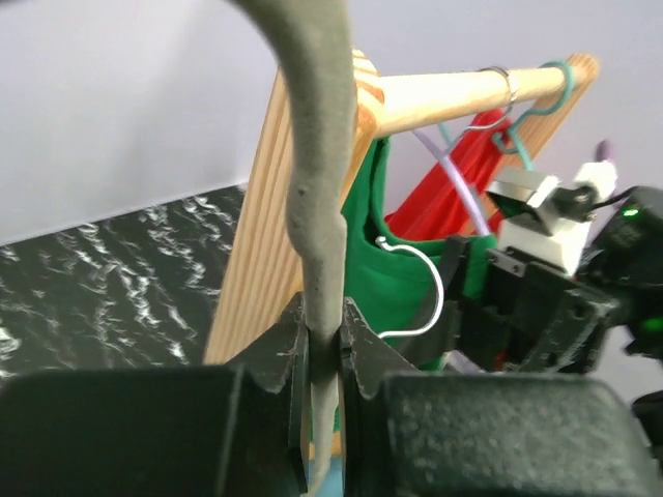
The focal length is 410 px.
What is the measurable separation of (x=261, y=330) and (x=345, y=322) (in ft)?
0.448

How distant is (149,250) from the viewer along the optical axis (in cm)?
80.5

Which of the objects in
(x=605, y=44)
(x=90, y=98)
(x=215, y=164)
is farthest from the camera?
(x=215, y=164)

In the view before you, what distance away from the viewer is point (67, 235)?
76.5cm

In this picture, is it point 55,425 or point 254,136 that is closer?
point 55,425

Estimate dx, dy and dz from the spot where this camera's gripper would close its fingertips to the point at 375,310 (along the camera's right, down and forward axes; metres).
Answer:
(0.047, 0.042, 0.277)

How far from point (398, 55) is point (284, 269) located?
2.279 feet

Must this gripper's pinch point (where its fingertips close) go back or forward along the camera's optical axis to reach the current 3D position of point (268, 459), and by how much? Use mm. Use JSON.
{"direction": "back", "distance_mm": 92}

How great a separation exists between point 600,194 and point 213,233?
2.573 ft

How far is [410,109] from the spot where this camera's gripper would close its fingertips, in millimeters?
114

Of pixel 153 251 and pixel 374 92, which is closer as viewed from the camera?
pixel 374 92

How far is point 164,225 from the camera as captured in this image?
868mm

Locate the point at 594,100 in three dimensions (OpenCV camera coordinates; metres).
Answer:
(0.398, -0.231, 0.609)

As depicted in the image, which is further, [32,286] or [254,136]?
[254,136]

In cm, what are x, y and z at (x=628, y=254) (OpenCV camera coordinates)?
(20.2, 0.1, 27.4)

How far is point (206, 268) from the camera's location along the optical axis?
2.699ft

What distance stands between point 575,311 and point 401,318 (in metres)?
0.196

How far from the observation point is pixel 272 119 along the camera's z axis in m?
0.173

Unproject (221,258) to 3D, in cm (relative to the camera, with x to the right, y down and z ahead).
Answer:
(-23.8, 1.3, 85.7)

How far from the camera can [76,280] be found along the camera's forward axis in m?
0.703

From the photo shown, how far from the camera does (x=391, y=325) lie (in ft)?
1.387

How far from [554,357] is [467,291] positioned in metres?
0.089

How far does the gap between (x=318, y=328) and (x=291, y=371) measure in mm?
30

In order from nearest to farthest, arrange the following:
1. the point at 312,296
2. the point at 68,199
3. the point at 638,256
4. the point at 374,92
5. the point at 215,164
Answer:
the point at 312,296
the point at 374,92
the point at 638,256
the point at 68,199
the point at 215,164

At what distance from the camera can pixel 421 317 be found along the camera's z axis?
310mm

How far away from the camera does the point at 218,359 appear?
0.290 meters

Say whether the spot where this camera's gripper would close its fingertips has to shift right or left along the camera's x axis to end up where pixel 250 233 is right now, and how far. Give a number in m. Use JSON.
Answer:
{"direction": "left", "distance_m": 0.041}
